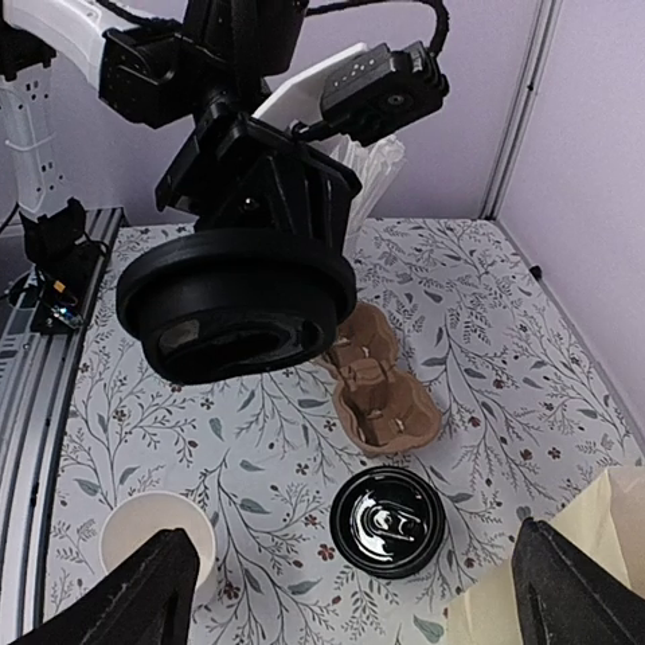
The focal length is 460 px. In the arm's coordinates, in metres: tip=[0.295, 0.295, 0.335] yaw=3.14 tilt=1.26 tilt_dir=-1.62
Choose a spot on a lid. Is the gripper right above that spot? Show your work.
Lid: pixel (387, 518)
Spot straight below the gripper: below the picture
Gap right in the picture ≈ 0.060 m
Gap up in the picture ≈ 0.105 m
Picture right, in the arm's axes = (cos(yaw), sin(yaw)) = (cos(3.14), sin(3.14)) = (-1.000, 0.002)
Picture up, in the arm's axes = (-sin(yaw), cos(yaw)) = (-0.002, -1.000)
Move = gap right * picture right + gap up * picture up = 0.060 * (-1.000, 0.002) + 0.105 * (-0.002, -1.000) = (-0.060, -0.105) m
Target = tip + move = (0.295, 0.295) + (-0.060, -0.105) = (0.235, 0.190) m
Length of the move = sqrt((-0.060)^2 + (-0.105)^2) = 0.121 m
Lined up (within 0.02 m)? 0.121 >= 0.02, so no
